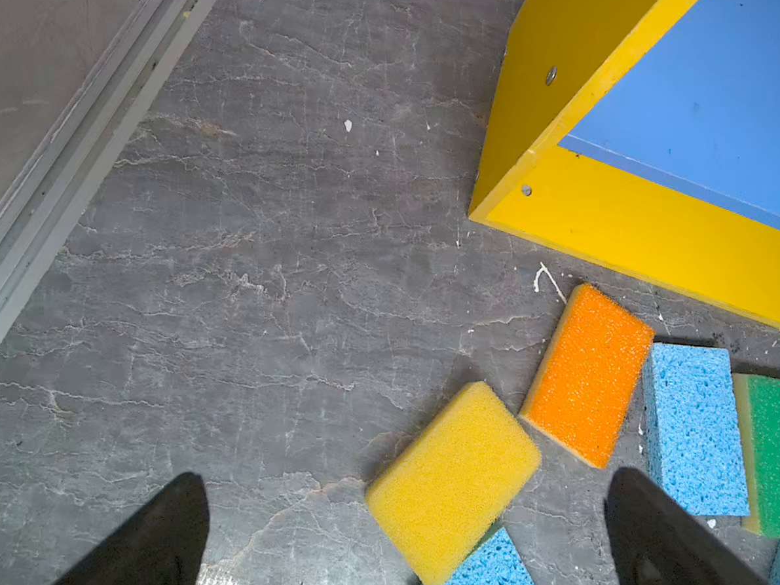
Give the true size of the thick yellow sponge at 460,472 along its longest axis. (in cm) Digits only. 11.2
